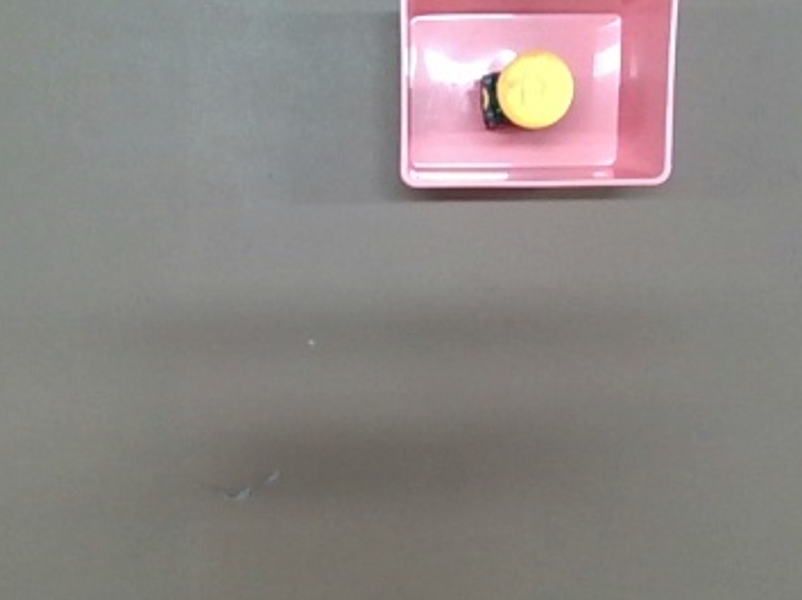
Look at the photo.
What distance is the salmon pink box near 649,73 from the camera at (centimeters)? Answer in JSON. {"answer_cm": 48}
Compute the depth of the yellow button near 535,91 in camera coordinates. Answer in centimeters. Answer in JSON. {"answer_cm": 44}
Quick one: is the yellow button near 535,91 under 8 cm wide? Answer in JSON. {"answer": true}
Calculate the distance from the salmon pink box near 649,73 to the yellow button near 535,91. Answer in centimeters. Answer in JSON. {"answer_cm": 8}
